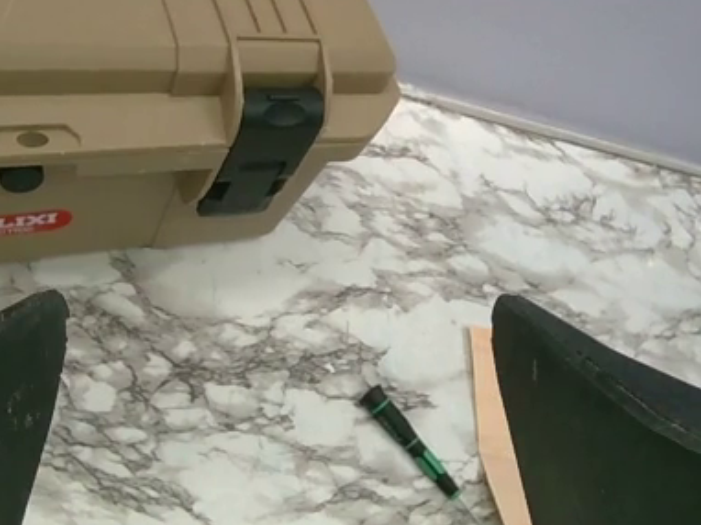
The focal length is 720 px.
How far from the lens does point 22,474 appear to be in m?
0.125

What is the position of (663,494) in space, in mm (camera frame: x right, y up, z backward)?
(34, -25, -81)

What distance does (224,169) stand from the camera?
0.406 meters

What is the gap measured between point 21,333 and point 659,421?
0.330 feet

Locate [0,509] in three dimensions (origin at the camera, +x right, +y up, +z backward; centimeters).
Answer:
(-5.8, -4.1, -11.7)

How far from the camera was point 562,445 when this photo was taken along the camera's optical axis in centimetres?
11.3

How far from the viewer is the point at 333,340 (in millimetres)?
568

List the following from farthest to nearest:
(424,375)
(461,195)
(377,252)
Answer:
(461,195) > (377,252) > (424,375)

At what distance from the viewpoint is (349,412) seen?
545 millimetres

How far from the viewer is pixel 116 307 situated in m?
0.504

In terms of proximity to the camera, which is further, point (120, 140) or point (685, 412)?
point (120, 140)

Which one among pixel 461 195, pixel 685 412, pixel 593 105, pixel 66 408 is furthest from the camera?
pixel 593 105

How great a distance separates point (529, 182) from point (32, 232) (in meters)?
0.510

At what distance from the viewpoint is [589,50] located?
749mm

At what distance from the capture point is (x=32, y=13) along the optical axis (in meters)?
0.325

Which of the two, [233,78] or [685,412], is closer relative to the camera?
[685,412]

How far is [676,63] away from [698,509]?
0.809m

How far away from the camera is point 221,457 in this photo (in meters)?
0.486

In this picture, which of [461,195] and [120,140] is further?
[461,195]

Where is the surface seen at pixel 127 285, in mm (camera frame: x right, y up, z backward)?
(-162, -16, -515)

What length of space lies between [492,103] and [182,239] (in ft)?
1.385

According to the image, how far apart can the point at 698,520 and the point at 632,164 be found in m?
0.857

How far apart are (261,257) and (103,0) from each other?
0.879 feet
